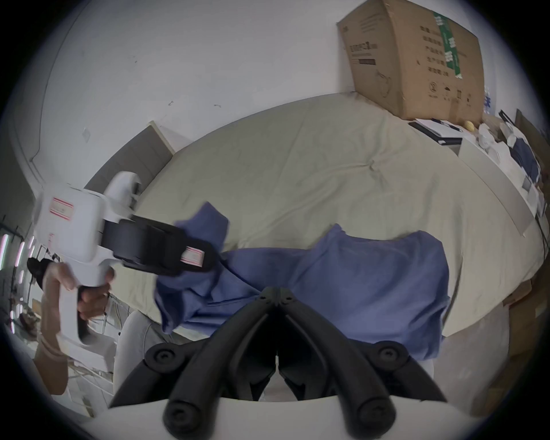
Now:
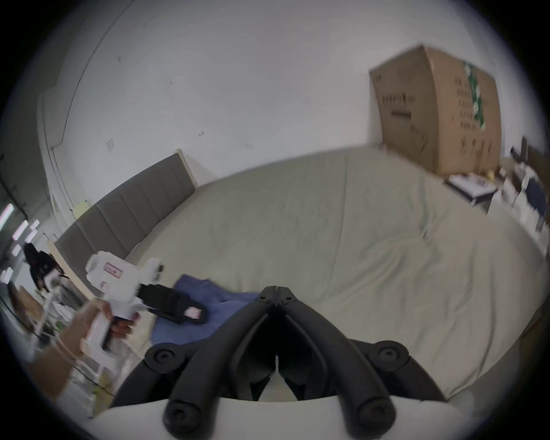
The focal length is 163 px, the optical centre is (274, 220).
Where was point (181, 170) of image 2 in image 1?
[156, 141]
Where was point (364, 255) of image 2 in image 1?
[300, 184]
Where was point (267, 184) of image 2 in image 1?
[233, 138]
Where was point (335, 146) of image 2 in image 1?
[304, 97]
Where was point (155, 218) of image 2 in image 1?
hidden
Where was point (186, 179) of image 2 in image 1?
[162, 148]
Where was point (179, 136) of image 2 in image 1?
[151, 109]
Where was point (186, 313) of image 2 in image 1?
moved
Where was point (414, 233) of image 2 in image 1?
[359, 164]
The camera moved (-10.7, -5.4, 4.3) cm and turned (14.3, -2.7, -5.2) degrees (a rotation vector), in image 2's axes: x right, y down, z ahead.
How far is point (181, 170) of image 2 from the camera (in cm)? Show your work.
In image 1: (156, 141)
Lens distortion: too large to triangulate
Depth ≈ 113.9 cm
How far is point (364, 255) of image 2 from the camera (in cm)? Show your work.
In image 1: (300, 184)
Lens distortion: too large to triangulate
Depth ≈ 28.6 cm
